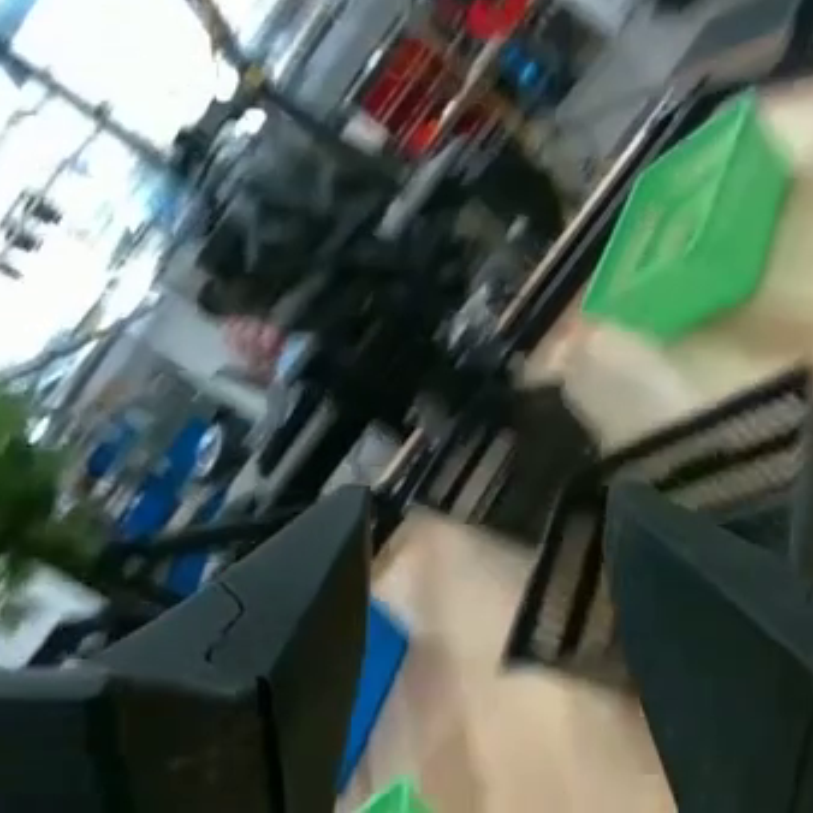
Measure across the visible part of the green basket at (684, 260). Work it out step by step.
Actual size ≈ 16.4 cm
Edges: (652, 335), (754, 101)
Apparent size = √((754 - 652)² + (335 - 101)²) = 255 px
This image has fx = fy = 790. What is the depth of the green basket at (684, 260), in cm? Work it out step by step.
Depth = focal length × actual size / apparent size = 790 × 16.4 / 255 = 50.8 cm
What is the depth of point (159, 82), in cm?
378.1
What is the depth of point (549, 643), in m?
0.37
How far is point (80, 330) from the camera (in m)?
3.84
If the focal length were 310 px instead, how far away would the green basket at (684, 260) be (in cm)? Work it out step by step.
Depth = focal length × actual size / apparent size = 310 × 16.4 / 255 = 19.9 cm
